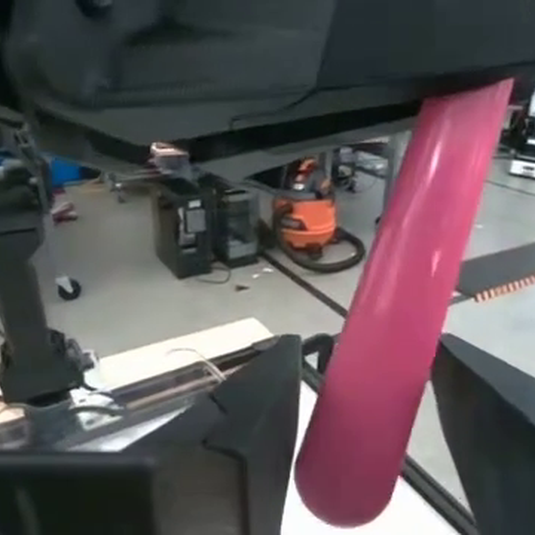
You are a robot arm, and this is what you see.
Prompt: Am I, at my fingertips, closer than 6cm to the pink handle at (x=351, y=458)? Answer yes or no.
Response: Yes

